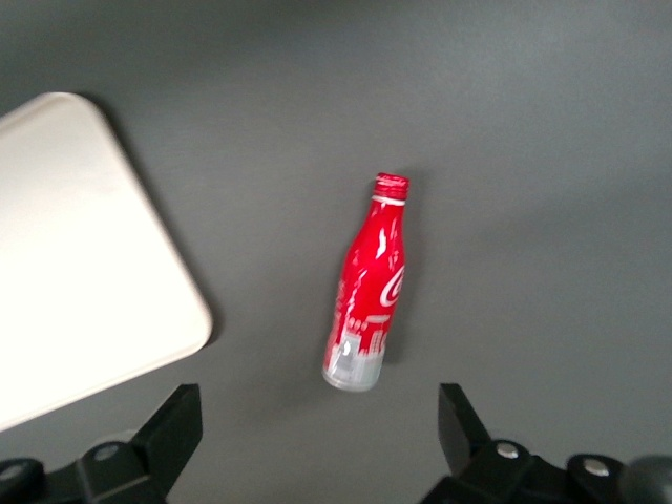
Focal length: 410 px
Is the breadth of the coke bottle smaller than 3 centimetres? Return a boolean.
False
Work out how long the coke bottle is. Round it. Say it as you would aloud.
Nineteen centimetres.
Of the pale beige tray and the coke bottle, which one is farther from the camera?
The pale beige tray.
